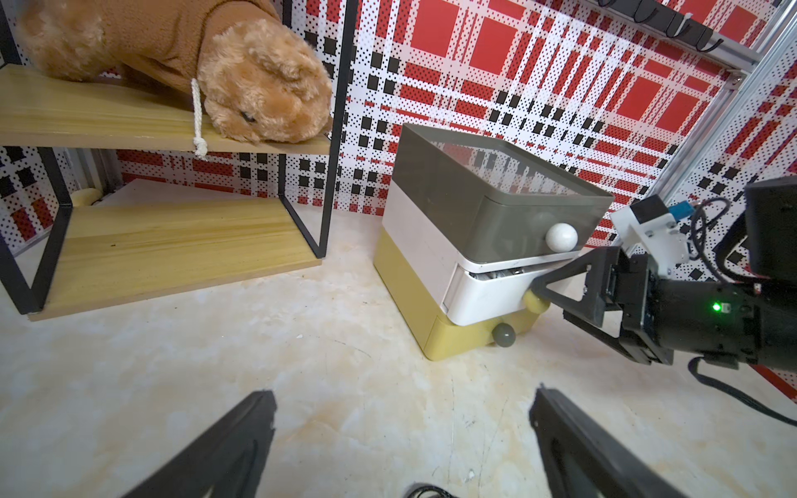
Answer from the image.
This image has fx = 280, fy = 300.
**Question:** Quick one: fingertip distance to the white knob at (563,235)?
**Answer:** 10.0 in

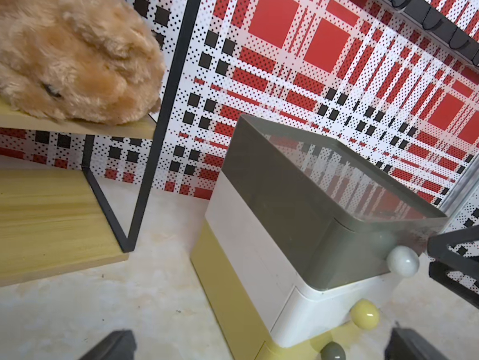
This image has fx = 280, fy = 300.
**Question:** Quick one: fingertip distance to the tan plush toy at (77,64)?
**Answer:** 8.2 in

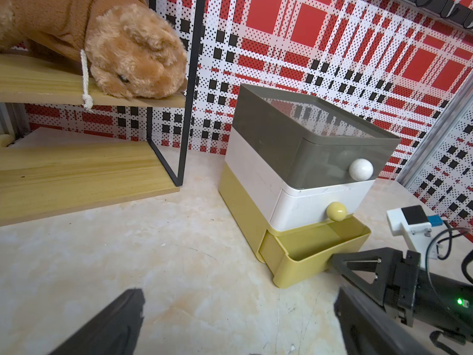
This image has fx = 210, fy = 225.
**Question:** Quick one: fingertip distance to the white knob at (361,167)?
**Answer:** 10.0 in

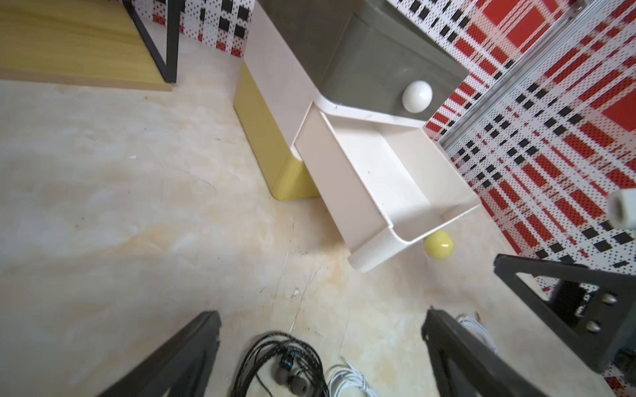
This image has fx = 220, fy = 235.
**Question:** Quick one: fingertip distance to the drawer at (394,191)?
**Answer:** 9.3 in

